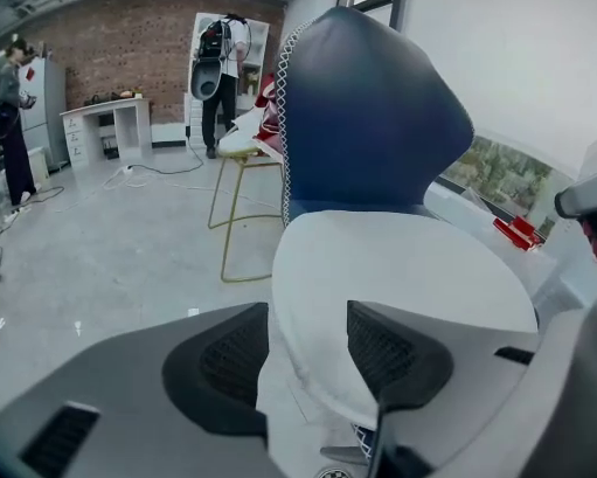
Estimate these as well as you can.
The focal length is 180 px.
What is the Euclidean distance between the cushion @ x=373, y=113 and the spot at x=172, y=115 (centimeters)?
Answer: about 334.4 centimeters
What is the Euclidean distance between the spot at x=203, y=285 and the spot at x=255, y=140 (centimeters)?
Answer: about 58.0 centimeters
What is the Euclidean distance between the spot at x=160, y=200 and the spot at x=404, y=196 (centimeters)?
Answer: about 147.1 centimeters
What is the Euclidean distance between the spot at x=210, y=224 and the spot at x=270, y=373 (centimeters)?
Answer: about 80.0 centimeters
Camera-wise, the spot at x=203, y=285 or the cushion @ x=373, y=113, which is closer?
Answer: the cushion @ x=373, y=113
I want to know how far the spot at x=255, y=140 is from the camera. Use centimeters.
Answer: about 49.0 centimeters
